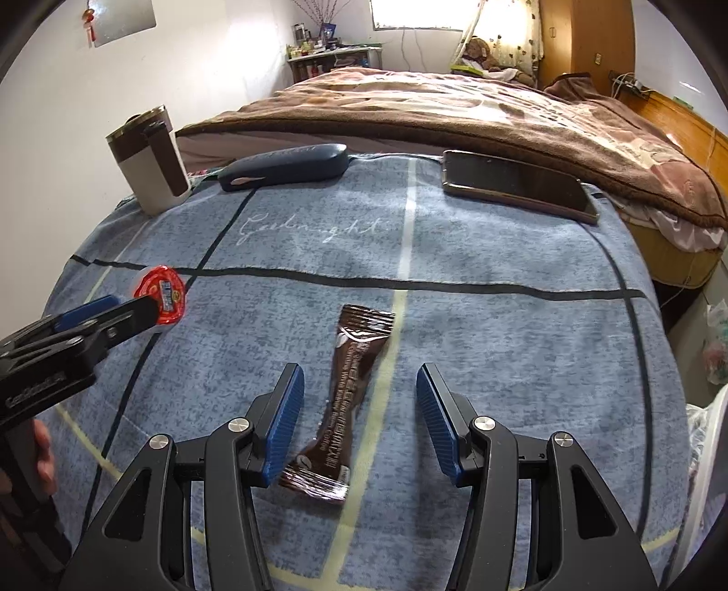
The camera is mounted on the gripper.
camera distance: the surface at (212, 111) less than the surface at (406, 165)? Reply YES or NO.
NO
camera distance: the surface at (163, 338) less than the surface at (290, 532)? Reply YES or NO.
NO
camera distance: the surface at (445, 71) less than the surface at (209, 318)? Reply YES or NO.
NO
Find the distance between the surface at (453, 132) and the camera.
45.3 cm
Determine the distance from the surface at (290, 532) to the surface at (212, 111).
183.5 cm
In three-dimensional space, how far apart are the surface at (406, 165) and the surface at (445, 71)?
244.1 cm
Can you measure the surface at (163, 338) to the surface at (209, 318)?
4.0 cm
